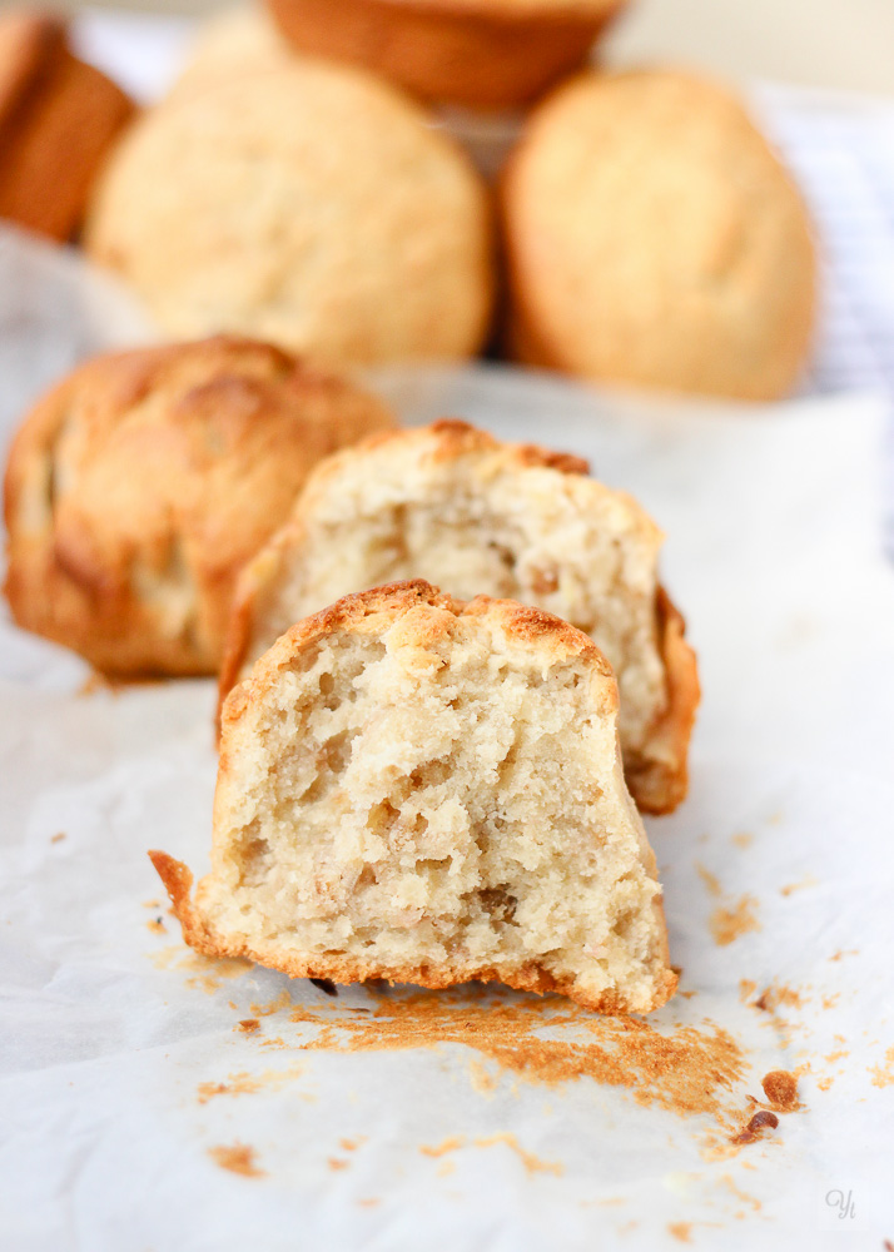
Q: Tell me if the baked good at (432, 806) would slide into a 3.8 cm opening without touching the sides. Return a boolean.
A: false
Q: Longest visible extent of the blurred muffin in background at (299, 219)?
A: 7.9 cm
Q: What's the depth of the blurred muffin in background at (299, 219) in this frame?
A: 34.0 cm
